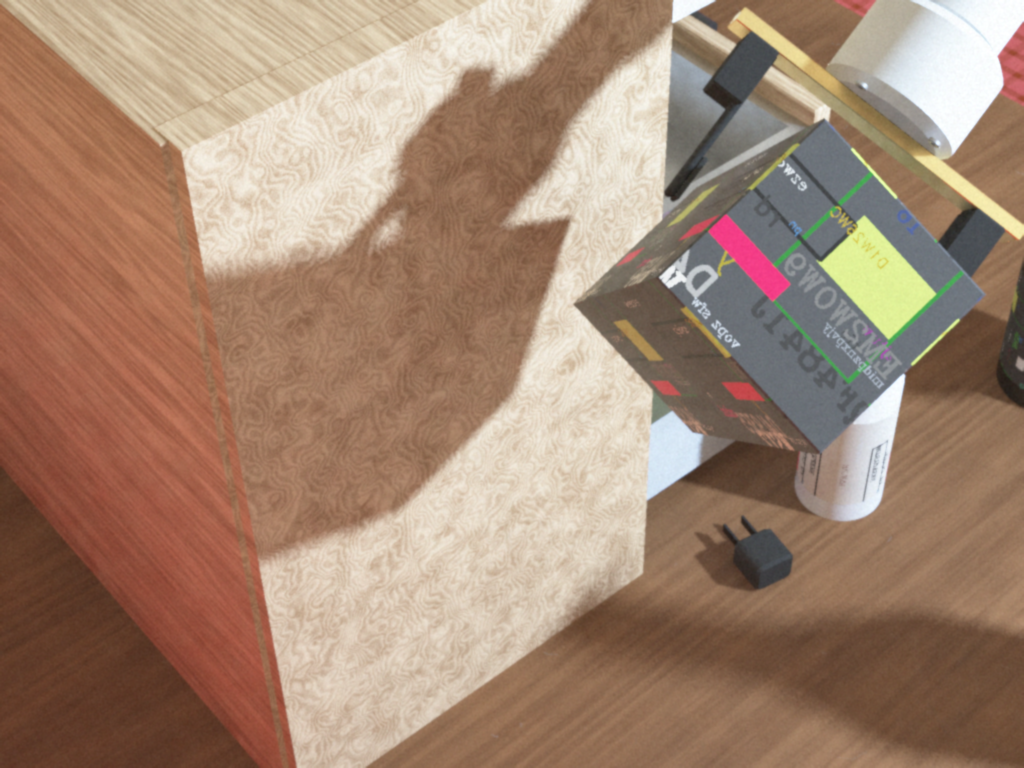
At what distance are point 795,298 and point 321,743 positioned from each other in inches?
18.00

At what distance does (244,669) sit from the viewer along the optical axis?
2.988 ft

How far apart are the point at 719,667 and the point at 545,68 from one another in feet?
1.333

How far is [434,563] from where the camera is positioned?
91.3 centimetres

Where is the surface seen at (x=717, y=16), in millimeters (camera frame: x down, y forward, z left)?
(-291, 1454, -162)

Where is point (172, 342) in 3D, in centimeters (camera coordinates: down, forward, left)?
(-1.7, 75.0, 13.8)

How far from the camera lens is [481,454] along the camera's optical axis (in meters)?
0.886

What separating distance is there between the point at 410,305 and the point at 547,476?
0.605ft

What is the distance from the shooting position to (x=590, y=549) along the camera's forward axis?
101.2 centimetres

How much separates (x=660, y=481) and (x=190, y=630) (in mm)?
293

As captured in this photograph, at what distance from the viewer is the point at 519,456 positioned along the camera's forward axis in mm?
909

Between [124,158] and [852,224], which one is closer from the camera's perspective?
[852,224]

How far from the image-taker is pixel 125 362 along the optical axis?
2.678 ft

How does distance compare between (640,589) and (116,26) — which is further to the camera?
(640,589)

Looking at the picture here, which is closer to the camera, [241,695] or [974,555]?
[241,695]

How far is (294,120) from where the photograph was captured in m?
0.676

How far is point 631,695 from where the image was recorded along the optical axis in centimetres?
101.1
